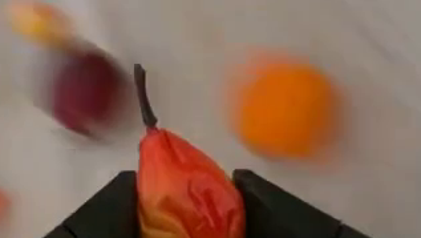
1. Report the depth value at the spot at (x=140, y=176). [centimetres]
~9.7 cm
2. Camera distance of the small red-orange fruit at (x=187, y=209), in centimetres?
~8.9 cm
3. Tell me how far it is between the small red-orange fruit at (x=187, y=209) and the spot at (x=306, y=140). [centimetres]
~8.6 cm
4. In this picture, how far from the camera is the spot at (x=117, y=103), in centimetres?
~22.8 cm
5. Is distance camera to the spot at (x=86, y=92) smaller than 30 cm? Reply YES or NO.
YES
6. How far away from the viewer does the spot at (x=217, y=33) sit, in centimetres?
~22.1 cm
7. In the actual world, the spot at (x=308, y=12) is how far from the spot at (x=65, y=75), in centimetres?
~12.5 cm
